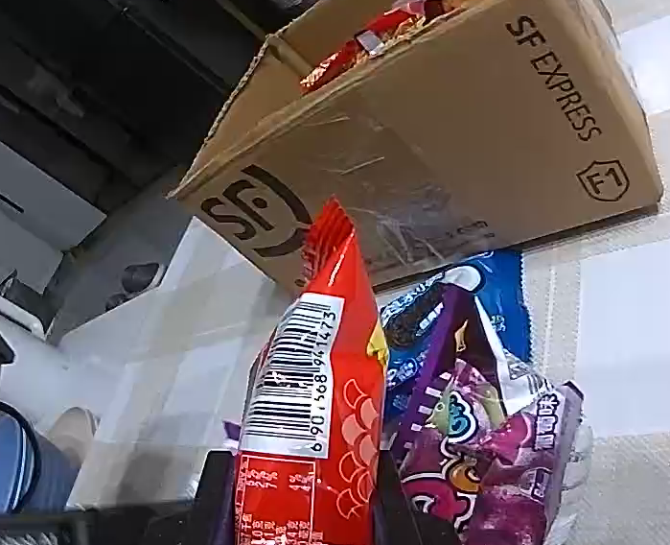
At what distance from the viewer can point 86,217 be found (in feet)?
10.044

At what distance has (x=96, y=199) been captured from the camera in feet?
9.706

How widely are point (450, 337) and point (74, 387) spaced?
0.883 metres

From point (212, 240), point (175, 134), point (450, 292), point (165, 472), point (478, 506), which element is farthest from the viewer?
point (175, 134)

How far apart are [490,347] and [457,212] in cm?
6.6

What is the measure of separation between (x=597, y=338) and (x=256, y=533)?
0.161m

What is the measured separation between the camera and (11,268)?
3150 millimetres

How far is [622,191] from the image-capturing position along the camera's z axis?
21.1cm

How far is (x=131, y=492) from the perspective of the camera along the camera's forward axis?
0.396 m

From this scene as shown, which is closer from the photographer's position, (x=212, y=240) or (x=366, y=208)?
(x=366, y=208)

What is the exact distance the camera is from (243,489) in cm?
10.3

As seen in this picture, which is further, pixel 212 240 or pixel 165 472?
pixel 212 240

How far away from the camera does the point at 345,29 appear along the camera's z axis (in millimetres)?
358

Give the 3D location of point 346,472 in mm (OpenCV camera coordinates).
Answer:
(2, 37, 106)

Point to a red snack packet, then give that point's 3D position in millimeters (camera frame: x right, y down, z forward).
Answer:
(313, 430), at (-4, 30, 109)

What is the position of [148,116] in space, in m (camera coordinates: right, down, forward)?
(-0.756, -0.652, 2.280)

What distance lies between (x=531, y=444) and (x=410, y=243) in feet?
0.418

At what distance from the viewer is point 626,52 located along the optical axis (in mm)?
283
